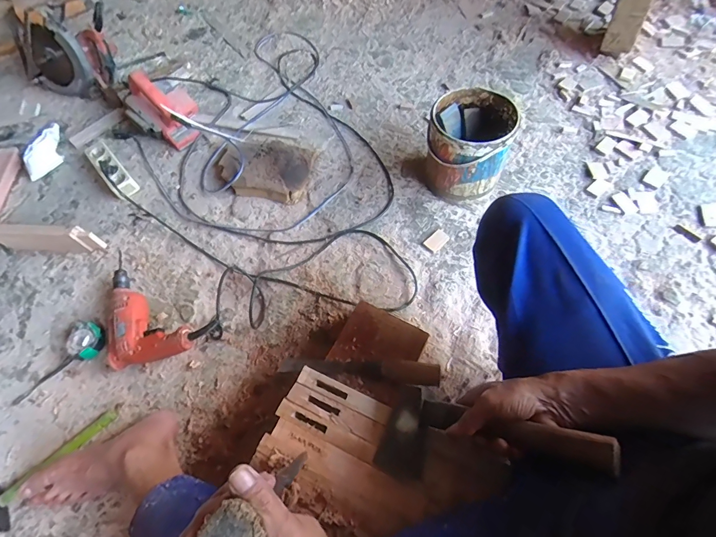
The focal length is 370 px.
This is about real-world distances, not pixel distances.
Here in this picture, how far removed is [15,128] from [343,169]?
1.026 m

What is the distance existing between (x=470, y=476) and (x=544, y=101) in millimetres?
996

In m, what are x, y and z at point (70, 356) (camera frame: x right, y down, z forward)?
(-0.579, 0.178, 0.755)

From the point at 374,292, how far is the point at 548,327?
40.1cm

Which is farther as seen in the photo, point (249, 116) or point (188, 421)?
point (249, 116)

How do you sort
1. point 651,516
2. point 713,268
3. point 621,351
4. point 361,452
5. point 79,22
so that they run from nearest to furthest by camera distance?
1. point 651,516
2. point 621,351
3. point 361,452
4. point 713,268
5. point 79,22

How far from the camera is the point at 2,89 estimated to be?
3.859 feet

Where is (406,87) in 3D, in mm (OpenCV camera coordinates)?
(144, -537, 1108)

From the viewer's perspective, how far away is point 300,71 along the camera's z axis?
1.160 metres

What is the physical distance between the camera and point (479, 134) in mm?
884

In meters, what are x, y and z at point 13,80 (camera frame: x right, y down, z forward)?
(-1.099, -0.599, 1.195)

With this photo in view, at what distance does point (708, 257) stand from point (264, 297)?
3.180ft

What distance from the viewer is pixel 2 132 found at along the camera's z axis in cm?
112.6

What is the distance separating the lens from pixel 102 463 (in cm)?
59.3

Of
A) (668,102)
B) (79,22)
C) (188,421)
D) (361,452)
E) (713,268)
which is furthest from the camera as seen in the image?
(79,22)

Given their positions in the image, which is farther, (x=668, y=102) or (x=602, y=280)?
(x=668, y=102)

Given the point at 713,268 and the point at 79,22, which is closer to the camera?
the point at 713,268

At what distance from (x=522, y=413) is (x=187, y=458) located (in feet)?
1.932

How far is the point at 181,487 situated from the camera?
0.540 metres

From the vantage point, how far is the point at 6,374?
2.514 ft

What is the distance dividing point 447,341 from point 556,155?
0.586 metres

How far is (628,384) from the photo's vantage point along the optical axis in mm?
395

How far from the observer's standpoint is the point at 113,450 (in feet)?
1.966
